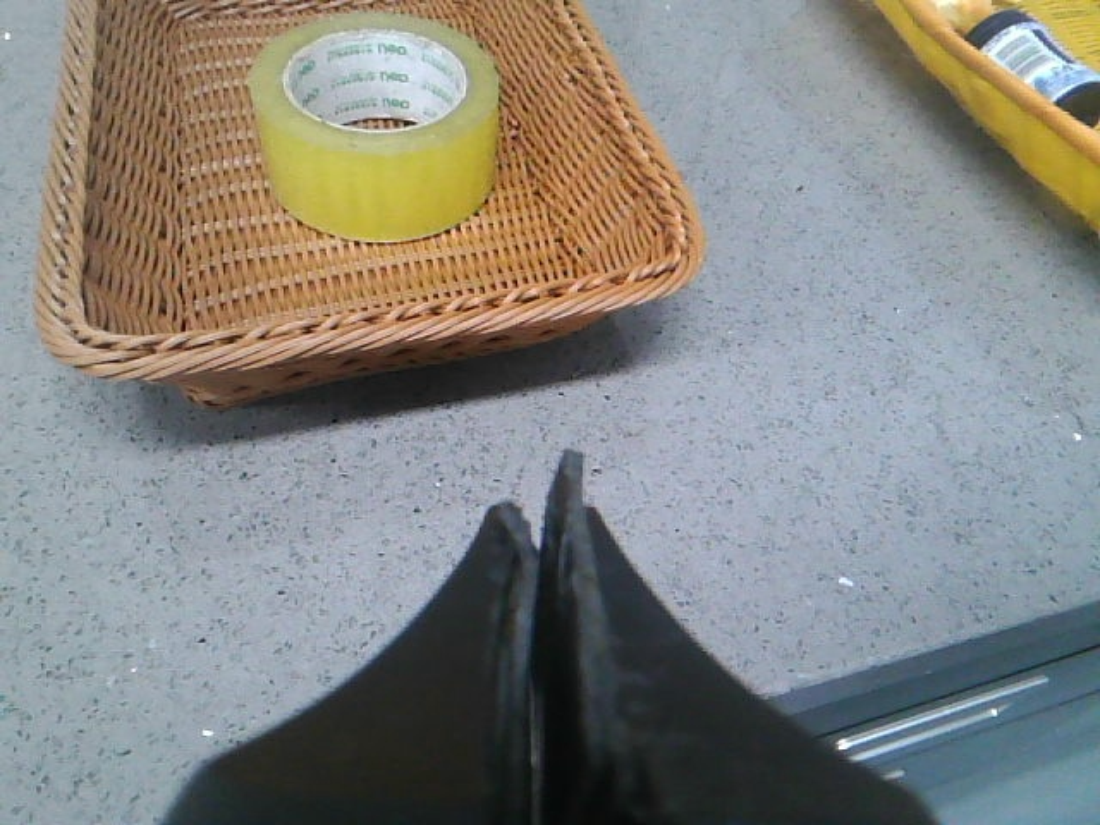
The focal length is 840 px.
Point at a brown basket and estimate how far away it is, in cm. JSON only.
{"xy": [177, 275], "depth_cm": 36.8}
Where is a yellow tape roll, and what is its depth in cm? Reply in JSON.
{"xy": [409, 181], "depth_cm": 36.5}
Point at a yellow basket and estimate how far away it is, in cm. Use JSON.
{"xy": [1052, 145], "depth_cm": 41.7}
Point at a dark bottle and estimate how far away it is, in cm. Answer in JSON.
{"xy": [1009, 35], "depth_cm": 47.3}
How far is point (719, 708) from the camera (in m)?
0.07
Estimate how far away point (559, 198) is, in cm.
41.0
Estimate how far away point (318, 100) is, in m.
0.42
